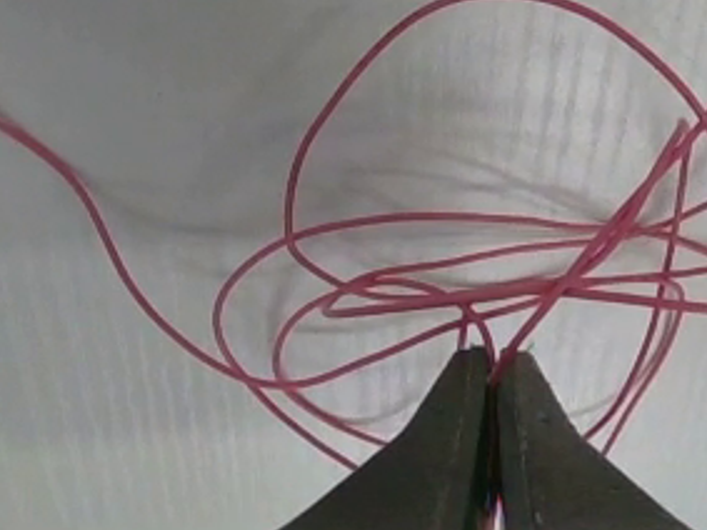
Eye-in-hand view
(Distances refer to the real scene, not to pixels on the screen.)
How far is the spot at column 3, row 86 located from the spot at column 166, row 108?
2.3 centimetres.
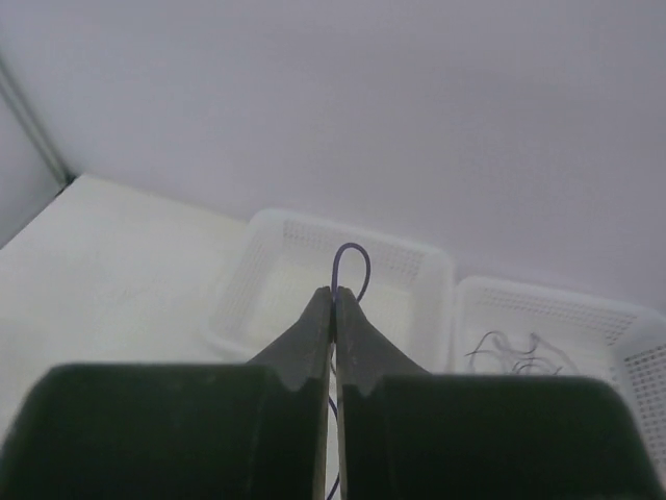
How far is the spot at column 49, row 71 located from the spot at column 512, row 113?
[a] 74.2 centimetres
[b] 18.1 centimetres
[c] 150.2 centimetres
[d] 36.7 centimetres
[a]
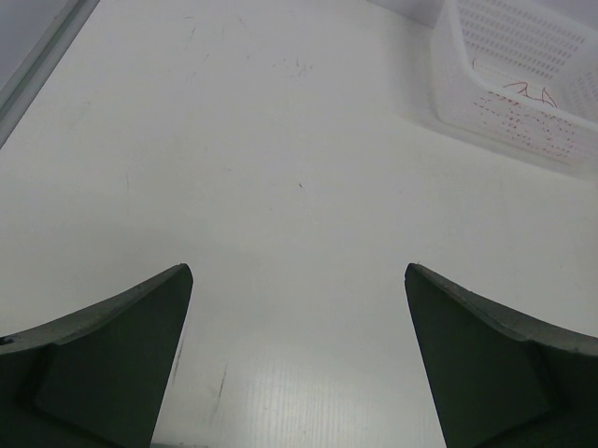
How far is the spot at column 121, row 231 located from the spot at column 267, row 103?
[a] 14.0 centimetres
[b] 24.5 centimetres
[b]
